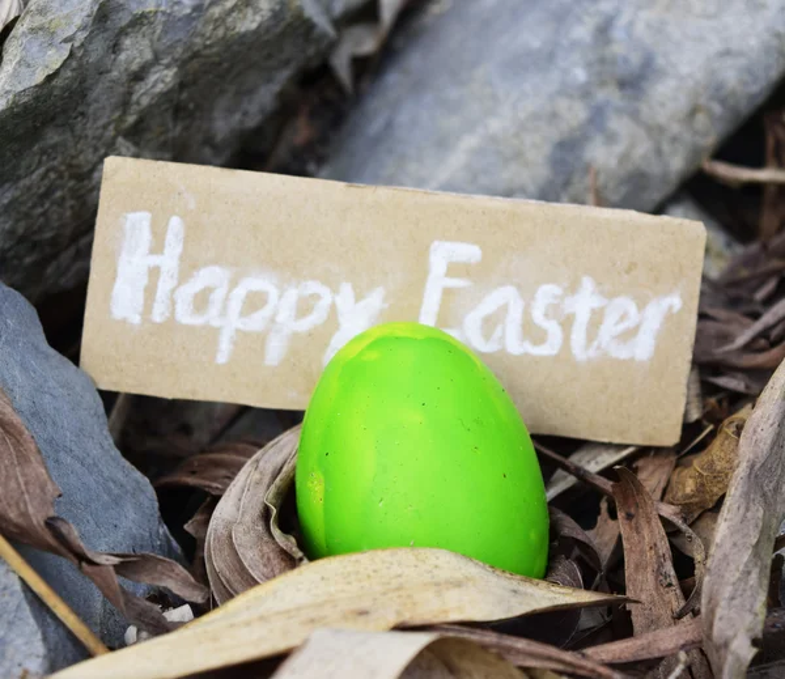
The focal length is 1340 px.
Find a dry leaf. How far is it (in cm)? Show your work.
Position in the image: (253, 523)
Edge pixels: (226, 601), (284, 432)
Span in the image = sqrt((284 - 226)^2 + (601 - 432)^2) = 179 px
True span: about 3.1 cm
Distance = focal length * true span / span in the image = 1340 * 3.1 / 179 = 23.2 cm
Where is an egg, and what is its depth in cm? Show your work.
Position in the image: (419, 454)
Edge pixels: (317, 383), (547, 546)
Span in the image = sqrt((547 - 317)^2 + (546 - 383)^2) = 282 px
True span: about 4.8 cm
Distance = focal length * true span / span in the image = 1340 * 4.8 / 282 = 22.8 cm
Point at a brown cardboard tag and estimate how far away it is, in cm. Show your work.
Position in the image: (385, 263)
Edge pixels: (92, 268), (694, 321)
Span in the image = sqrt((694 - 92)^2 + (321 - 268)^2) = 604 px
True span: about 12.0 cm
Distance = focal length * true span / span in the image = 1340 * 12.0 / 604 = 26.6 cm
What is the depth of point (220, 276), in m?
0.265
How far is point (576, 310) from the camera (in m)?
0.267
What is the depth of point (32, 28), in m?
0.249
